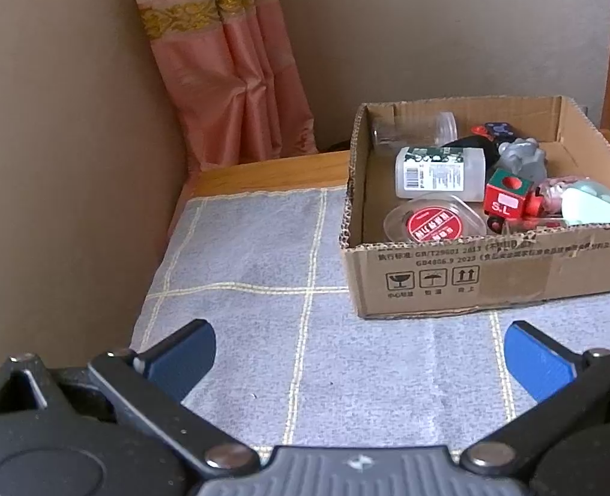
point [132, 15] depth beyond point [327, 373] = 31.9 cm
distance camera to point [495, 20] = 82.3 cm
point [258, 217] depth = 47.5 cm
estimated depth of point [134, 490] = 5.4 cm
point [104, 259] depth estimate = 63.6 cm
